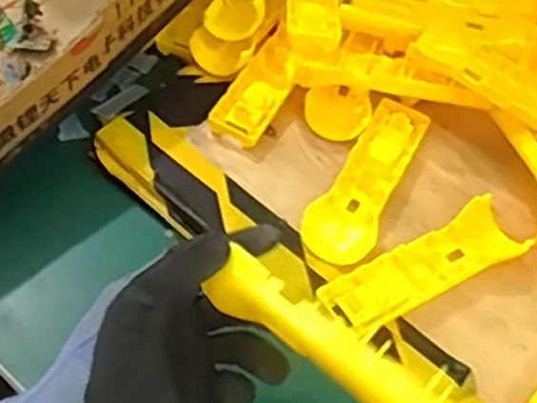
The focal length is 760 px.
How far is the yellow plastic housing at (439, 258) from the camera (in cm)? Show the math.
Endpoints: (333, 313), (499, 224)
Real span ≈ 13.4 cm
Span in pixels = √((499 - 333)² + (313 - 224)²) = 188 px
Distance from the camera = focal length · real span / span in pixels = 760 · 13.4 / 188 = 54.2 cm
